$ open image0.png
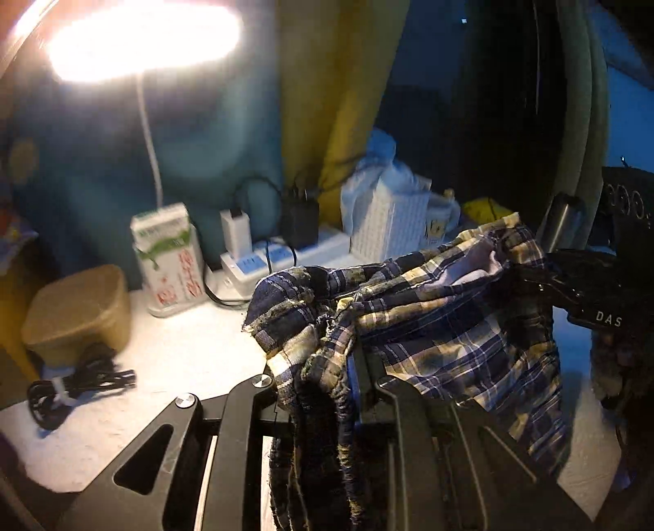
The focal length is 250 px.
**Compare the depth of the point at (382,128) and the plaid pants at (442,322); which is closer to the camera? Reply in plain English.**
That's the plaid pants at (442,322).

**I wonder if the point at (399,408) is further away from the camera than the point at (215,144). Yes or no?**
no

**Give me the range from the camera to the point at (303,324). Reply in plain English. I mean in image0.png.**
About 105 mm.

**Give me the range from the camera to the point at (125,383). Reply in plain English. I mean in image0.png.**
The camera is 166 mm from the point at (125,383).

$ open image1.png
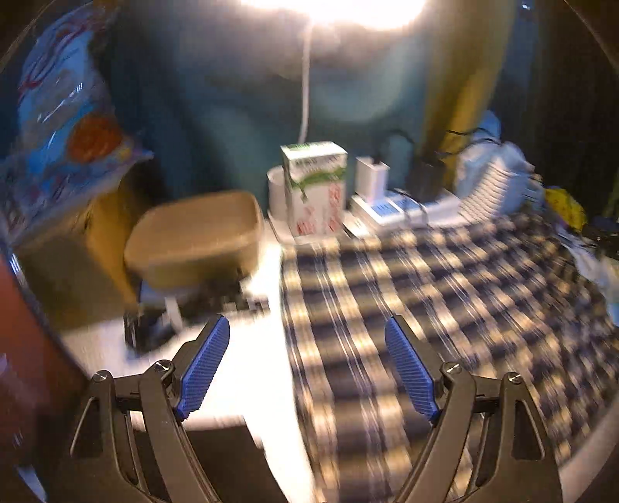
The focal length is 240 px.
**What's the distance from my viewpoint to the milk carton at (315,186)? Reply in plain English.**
Approximately 251 mm.

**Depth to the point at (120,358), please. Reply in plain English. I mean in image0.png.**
It's roughly 189 mm from the lens.

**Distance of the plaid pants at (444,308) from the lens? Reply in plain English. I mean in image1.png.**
Its depth is about 210 mm.

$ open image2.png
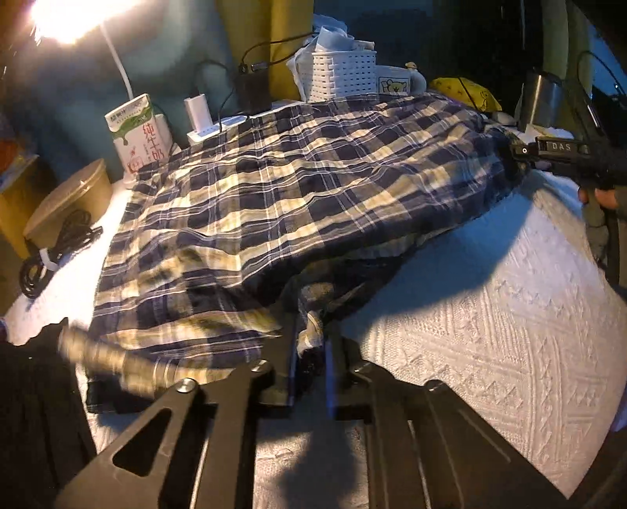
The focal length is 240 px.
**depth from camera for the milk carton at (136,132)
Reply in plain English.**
Roughly 218 mm from the viewpoint.

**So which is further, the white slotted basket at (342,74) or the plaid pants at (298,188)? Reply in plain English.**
Looks like the white slotted basket.

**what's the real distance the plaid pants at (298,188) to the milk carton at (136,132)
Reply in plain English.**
~251 mm

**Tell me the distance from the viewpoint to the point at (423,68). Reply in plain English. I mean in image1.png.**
The depth is 182 mm.

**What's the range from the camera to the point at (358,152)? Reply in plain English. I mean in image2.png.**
Depth: 198 mm.

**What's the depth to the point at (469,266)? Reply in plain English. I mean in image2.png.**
Approximately 143 mm.

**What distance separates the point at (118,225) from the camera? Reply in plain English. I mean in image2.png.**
Somewhere near 187 mm.

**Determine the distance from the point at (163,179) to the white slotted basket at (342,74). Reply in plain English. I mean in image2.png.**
Looks like 267 mm.

